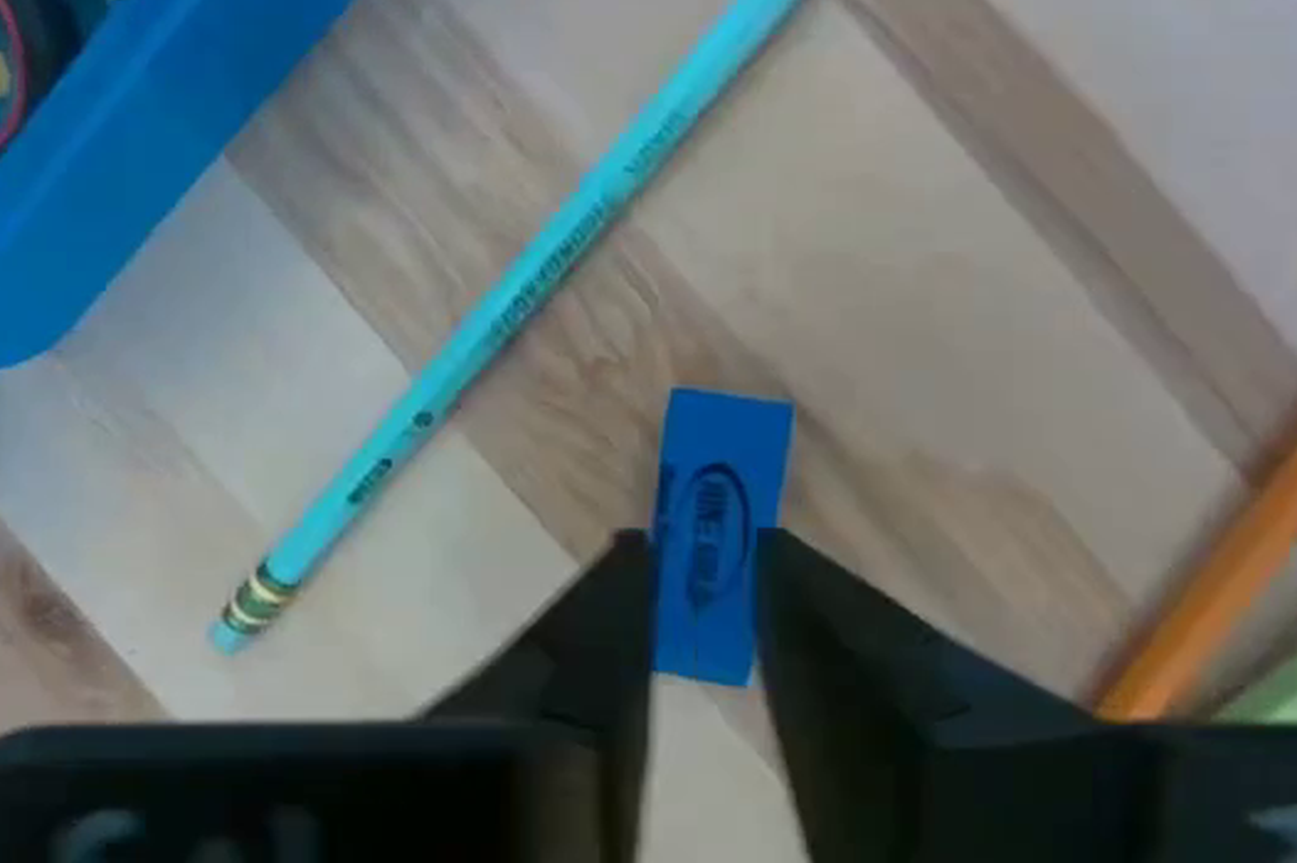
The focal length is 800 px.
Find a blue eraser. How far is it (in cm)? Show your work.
Location: (711, 536)
Opposite edges: (693, 675), (733, 395)
Span in the image = √((733 - 693)² + (675 - 395)²) = 283 px
Real span ≈ 4.4 cm
Depth = focal length × real span / span in the image = 800 × 4.4 / 283 = 12.4 cm
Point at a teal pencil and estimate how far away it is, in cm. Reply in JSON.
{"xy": [521, 306], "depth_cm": 13.4}
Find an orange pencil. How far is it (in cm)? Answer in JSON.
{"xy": [1278, 516], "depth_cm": 11.7}
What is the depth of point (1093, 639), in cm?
12.9
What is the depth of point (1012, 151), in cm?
12.1
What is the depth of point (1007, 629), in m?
0.13
